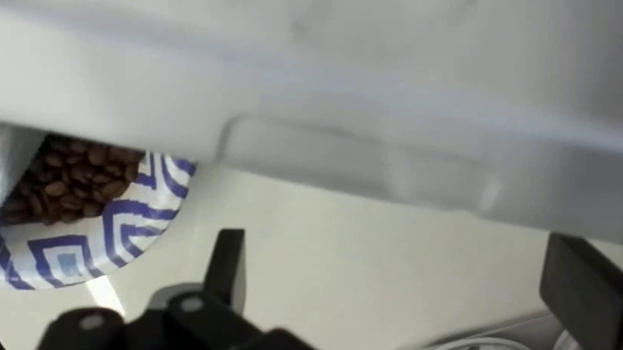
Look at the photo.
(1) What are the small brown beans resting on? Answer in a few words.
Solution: A blue-and-white patterned dish
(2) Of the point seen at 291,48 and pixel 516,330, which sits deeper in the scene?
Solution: pixel 516,330
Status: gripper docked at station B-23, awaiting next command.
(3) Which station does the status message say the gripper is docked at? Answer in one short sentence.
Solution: The gripper is docked at station B-23.
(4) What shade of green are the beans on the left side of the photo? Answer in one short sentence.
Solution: The beans are brown, not green.
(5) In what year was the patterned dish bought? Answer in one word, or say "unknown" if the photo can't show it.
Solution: Unknown
